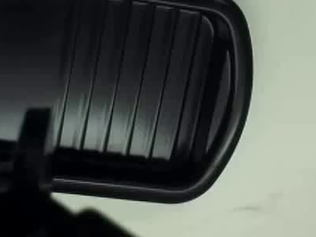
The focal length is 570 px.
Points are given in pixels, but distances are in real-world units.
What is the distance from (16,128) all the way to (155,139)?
10.1cm

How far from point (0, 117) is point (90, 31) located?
0.09m

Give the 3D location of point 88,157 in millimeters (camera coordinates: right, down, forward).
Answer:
(-52, 28, 420)

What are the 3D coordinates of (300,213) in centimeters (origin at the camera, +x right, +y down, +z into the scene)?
(11.2, 7.4, 48.6)

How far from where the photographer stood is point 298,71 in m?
0.45

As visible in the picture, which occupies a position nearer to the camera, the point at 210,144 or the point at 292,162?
the point at 210,144

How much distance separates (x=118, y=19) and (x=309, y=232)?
0.783 feet

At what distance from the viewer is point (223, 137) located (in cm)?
42.6

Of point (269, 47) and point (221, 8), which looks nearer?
point (221, 8)

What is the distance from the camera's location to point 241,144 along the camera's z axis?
0.46 meters

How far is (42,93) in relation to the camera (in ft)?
1.31

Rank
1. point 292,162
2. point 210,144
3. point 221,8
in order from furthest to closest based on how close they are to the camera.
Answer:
point 292,162 → point 210,144 → point 221,8

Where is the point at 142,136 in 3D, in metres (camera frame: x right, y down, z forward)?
(-0.012, 0.013, 0.426)

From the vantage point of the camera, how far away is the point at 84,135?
0.41 m

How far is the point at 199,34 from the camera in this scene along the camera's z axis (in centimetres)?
41.2

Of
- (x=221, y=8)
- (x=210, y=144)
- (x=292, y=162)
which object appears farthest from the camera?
(x=292, y=162)

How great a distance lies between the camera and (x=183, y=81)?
0.42 m

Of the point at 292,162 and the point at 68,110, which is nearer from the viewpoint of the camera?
the point at 68,110

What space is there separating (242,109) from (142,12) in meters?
0.10

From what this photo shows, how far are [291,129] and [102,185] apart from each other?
0.509 ft

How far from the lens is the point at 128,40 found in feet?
1.32

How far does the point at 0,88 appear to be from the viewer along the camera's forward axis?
15.39 inches

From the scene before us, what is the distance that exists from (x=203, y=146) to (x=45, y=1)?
0.16 meters
